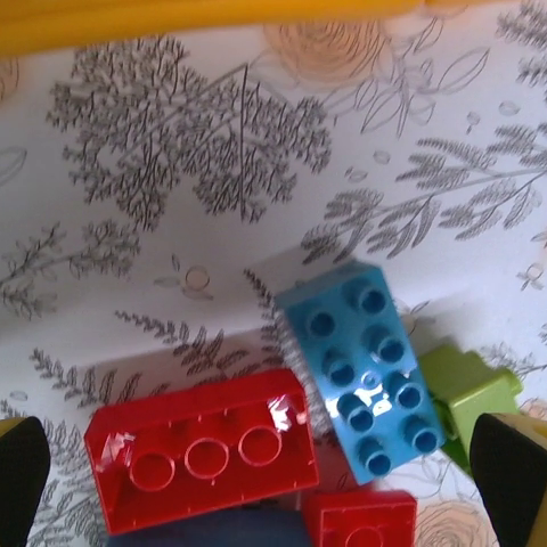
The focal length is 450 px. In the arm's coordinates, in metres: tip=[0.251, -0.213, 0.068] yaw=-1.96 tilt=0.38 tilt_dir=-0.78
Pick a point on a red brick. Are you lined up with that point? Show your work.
Red brick: at (206, 449)
Where the gripper would land: (232, 360)
Gap right in the picture ≈ -0.010 m
Gap up in the picture ≈ -0.021 m
Picture right, in the arm's axes = (cos(yaw), sin(yaw)) = (cos(-1.96), sin(-1.96)) = (-0.379, -0.925)
Picture up, in the arm's axes = (-sin(yaw), cos(yaw)) = (0.925, -0.379)
Move = gap right × picture right + gap up × picture up = -0.010 × (-0.379, -0.925) + (-0.021) × (0.925, -0.379) = (-0.016, 0.017) m
New position = tip + move = (0.251, -0.213) + (-0.016, 0.017) = (0.235, -0.196) m
Length of the move = √((-0.016)² + 0.017²) = 0.023 m
Lined up (within 0.02 m)? 0.023 ≥ 0.02, so no
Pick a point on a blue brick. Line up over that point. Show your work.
Blue brick: at (367, 370)
Where the gripper would land: (232, 360)
Gap right in the picture ≈ 0.040 m
Gap up in the picture ≈ 0.000 m
Picture right, in the arm's axes = (cos(yaw), sin(yaw)) = (cos(-1.96), sin(-1.96)) = (-0.379, -0.925)
Picture up, in the arm's axes = (-sin(yaw), cos(yaw)) = (0.925, -0.379)
Move = gap right × picture right + gap up × picture up = 0.040 × (-0.379, -0.925) + 0.000 × (0.925, -0.379) = (-0.015, -0.037) m
New position = tip + move = (0.251, -0.213) + (-0.015, -0.037) = (0.236, -0.250) m
Length of the move = √((-0.015)² + (-0.037)²) = 0.040 m
Lined up before the move (within 0.02 m)? 0.040 ≥ 0.02, so no
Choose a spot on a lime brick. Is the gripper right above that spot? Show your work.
Lime brick: at (470, 393)
Where the gripper would land: (232, 360)
Gap right in the picture ≈ 0.066 m
Gap up in the picture ≈ -0.004 m
Picture right, in the arm's axes = (cos(yaw), sin(yaw)) = (cos(-1.96), sin(-1.96)) = (-0.379, -0.925)
Picture up, in the arm's axes = (-sin(yaw), cos(yaw)) = (0.925, -0.379)
Move = gap right × picture right + gap up × picture up = 0.066 × (-0.379, -0.925) + (-0.004) × (0.925, -0.379) = (-0.029, -0.060) m
New position = tip + move = (0.251, -0.213) + (-0.029, -0.060) = (0.222, -0.273) m
Length of the move = √((-0.029)² + (-0.060)²) = 0.067 m
Lined up (within 0.02 m)? 0.067 ≥ 0.02, so no
